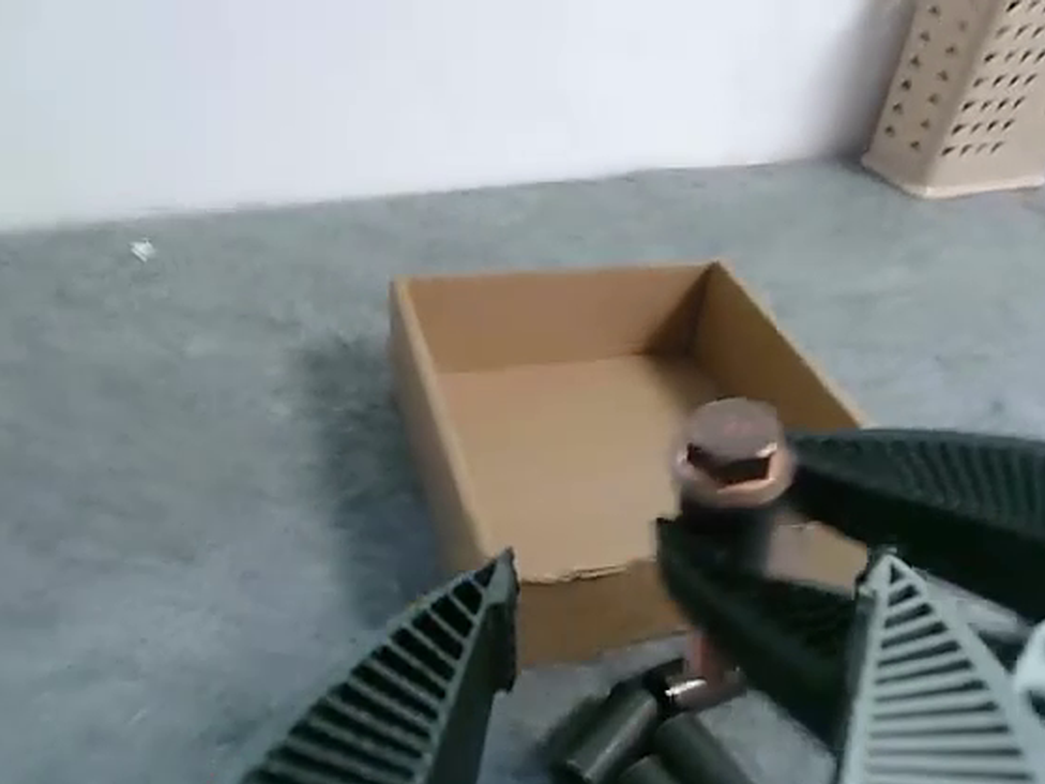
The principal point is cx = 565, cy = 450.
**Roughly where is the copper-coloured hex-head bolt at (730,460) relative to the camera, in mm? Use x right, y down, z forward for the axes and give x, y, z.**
(25, 2, 127)

